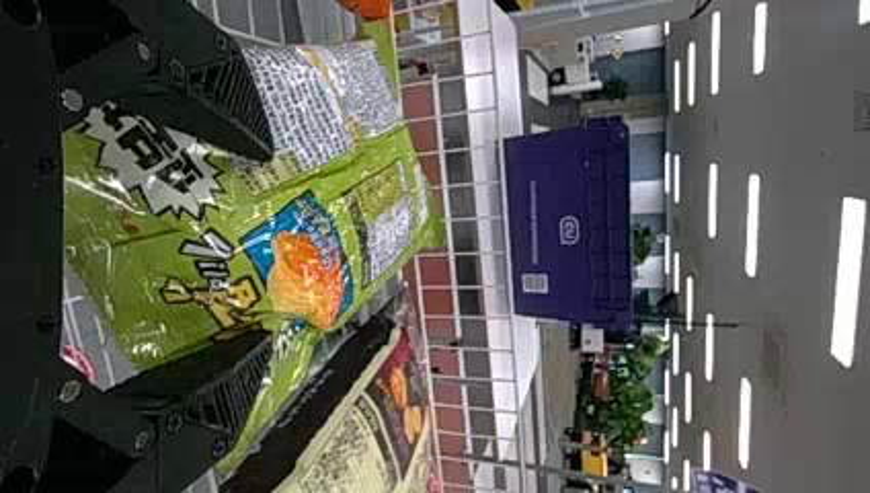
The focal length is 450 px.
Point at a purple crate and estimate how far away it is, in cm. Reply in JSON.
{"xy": [569, 272], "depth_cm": 116.9}
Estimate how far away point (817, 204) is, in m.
3.915
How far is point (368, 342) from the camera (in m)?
0.290
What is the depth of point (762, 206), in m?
5.191
